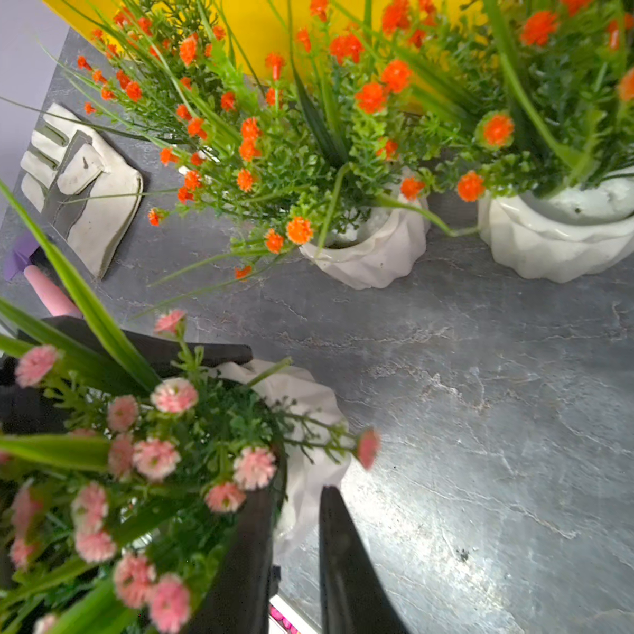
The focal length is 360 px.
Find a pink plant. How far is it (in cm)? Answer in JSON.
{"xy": [157, 456], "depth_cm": 9.2}
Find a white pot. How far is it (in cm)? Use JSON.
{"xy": [551, 249], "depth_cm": 18.1}
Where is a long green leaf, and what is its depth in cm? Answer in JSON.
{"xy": [100, 373], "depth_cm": 11.3}
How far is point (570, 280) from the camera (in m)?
0.224
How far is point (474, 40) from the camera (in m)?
0.123
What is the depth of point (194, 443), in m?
0.099
